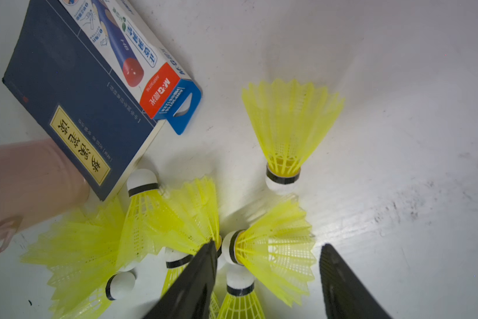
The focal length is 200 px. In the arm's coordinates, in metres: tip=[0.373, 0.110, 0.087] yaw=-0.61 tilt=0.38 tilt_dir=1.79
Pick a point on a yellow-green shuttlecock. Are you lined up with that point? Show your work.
Yellow-green shuttlecock: at (241, 306)
Spot straight below the gripper: (286, 193)
Offset right in the image ~ -0.036 m
Offset up in the image ~ -0.101 m
Image right, in the arm's axes = (cos(yaw), sin(yaw)) = (cos(-0.61), sin(-0.61)) = (0.820, -0.573)
Image up, in the arm's axes = (-sin(yaw), cos(yaw)) = (0.573, 0.820)
Move = offset right * image right + offset up * image up = -0.036 * (0.820, -0.573) + (-0.101) * (0.573, 0.820) = (-0.087, -0.062) m
Goal = tip + move = (0.373, 0.110) + (-0.087, -0.062) = (0.286, 0.048) m
Length of the move = sqrt((-0.087)**2 + (-0.062)**2) = 0.107 m
Lined up (within 0.02 m)? 0.107 >= 0.02, so no
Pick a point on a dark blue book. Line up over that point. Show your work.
Dark blue book: at (60, 79)
Spot straight below the gripper: (286, 193)
Offset right in the image ~ -0.245 m
Offset up in the image ~ 0.086 m
Image right, in the arm's axes = (cos(yaw), sin(yaw)) = (cos(-0.61), sin(-0.61)) = (0.820, -0.573)
Image up, in the arm's axes = (-sin(yaw), cos(yaw)) = (0.573, 0.820)
Move = offset right * image right + offset up * image up = -0.245 * (0.820, -0.573) + 0.086 * (0.573, 0.820) = (-0.152, 0.211) m
Goal = tip + move = (0.373, 0.110) + (-0.152, 0.211) = (0.221, 0.321) m
Length of the move = sqrt((-0.152)**2 + 0.211**2) = 0.260 m
Lined up already (within 0.02 m)? 0.260 >= 0.02, so no
